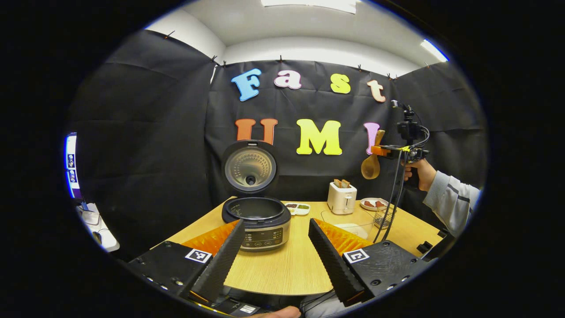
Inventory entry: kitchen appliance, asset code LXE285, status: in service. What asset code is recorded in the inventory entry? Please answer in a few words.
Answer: LXE285
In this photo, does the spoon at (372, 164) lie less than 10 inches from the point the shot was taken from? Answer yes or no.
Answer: no
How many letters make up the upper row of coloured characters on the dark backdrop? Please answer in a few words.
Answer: Four letters
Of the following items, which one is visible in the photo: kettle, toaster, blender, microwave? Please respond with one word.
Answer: Toaster
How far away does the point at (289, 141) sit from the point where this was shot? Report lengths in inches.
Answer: about 39.5 inches
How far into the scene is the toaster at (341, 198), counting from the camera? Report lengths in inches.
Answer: about 25.8 inches
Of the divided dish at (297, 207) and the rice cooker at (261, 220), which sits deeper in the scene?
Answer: the divided dish
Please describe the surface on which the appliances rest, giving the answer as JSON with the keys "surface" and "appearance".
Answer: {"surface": "table", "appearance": "light wood"}
